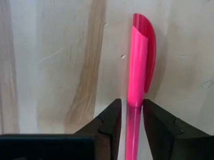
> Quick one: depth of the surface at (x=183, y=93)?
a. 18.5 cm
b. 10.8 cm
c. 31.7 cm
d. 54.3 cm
b
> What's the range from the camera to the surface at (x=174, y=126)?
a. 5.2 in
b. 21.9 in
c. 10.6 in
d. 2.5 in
d
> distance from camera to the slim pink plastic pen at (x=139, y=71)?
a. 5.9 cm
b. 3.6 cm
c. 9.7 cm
c
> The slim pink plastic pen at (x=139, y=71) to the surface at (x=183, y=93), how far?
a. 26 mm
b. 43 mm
b
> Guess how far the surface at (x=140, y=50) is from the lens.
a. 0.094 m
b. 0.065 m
a
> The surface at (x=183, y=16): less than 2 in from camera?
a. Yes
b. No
b
